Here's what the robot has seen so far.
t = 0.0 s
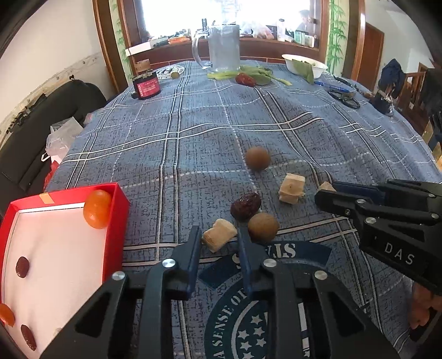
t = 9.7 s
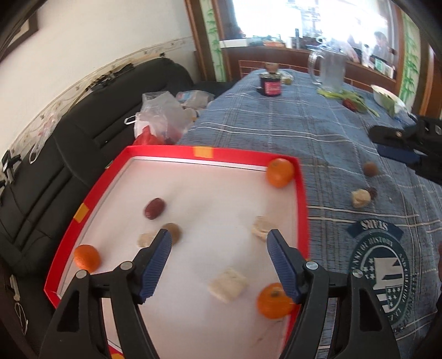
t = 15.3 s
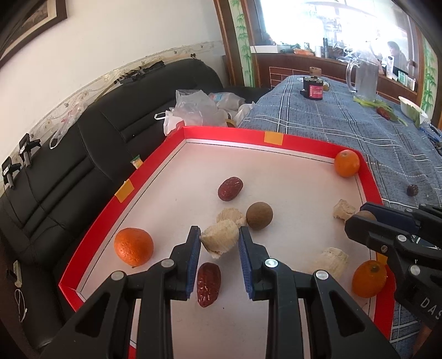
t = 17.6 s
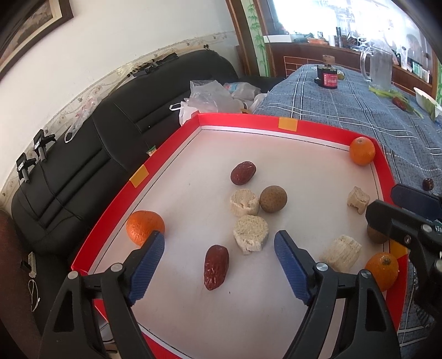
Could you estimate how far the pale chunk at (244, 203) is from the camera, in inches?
5.1
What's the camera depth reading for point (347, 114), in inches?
8.7
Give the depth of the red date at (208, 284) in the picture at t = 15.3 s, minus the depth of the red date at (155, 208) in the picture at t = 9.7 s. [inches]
-2.9
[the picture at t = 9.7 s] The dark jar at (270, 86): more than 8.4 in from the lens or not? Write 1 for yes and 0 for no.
1
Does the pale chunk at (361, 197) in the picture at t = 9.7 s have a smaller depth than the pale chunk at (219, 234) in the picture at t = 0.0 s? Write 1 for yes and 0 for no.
0
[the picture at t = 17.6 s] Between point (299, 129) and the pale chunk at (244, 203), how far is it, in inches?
5.0
